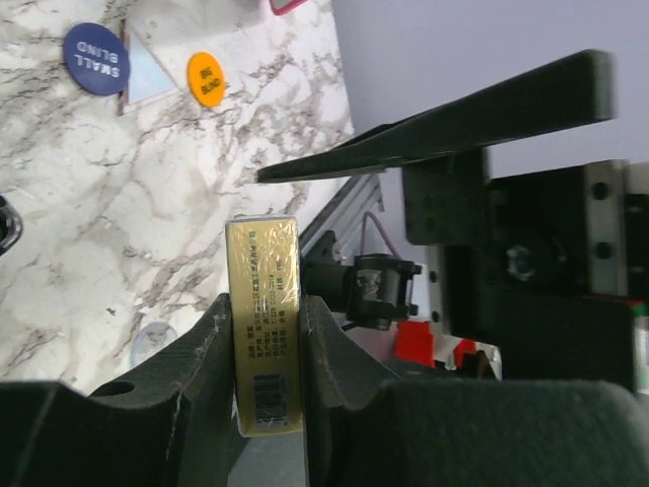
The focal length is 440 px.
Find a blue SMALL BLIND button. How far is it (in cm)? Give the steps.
Pixel: (95, 60)
Edges: (63, 59), (128, 59)
Apparent size = 128 - 63 = 65 px
Actual size: about 4.5 cm
Distance from the camera = focal length * actual size / apparent size = 440 * 4.5 / 65 = 30.5 cm
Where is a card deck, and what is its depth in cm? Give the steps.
Pixel: (264, 346)
Edges: (260, 217), (273, 435)
Apparent size = sqrt((273 - 260)^2 + (435 - 217)^2) = 218 px
Actual size: about 6.4 cm
Distance from the camera = focal length * actual size / apparent size = 440 * 6.4 / 218 = 12.9 cm
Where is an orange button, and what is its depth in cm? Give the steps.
Pixel: (206, 77)
Edges: (196, 53), (214, 106)
Apparent size = sqrt((214 - 196)^2 + (106 - 53)^2) = 56 px
Actual size: about 4.9 cm
Distance from the camera = focal length * actual size / apparent size = 440 * 4.9 / 56 = 38.5 cm
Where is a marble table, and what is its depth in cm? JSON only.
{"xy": [165, 203], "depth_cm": 37.5}
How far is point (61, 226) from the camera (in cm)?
29.3
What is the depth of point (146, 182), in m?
0.355
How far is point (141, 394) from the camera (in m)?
0.068
